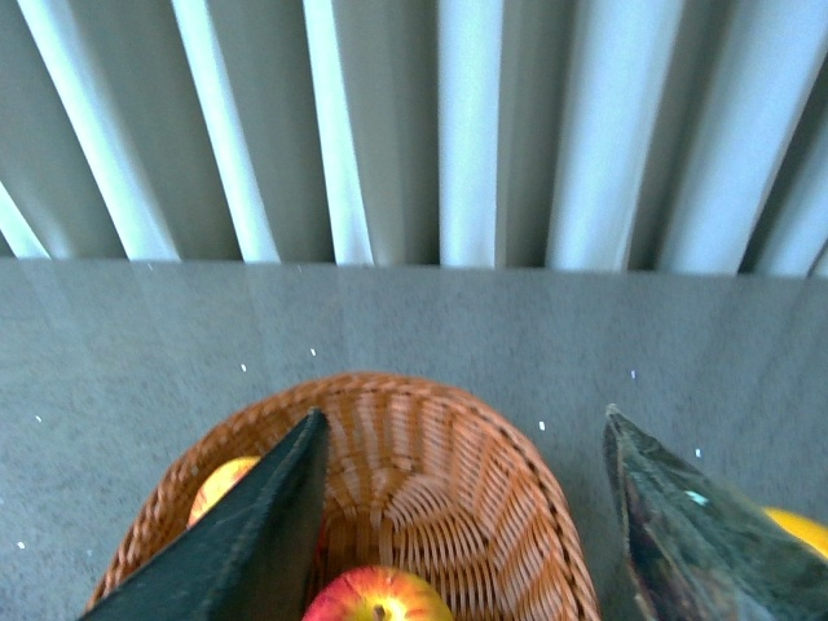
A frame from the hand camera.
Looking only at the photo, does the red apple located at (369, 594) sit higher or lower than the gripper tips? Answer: lower
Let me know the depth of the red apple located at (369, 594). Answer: 22.9 cm
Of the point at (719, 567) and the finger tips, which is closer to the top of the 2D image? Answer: the finger tips
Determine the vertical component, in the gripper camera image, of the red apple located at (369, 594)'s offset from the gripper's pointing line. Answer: 15.2 cm down
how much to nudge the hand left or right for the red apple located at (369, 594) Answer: 2.8 cm to the left
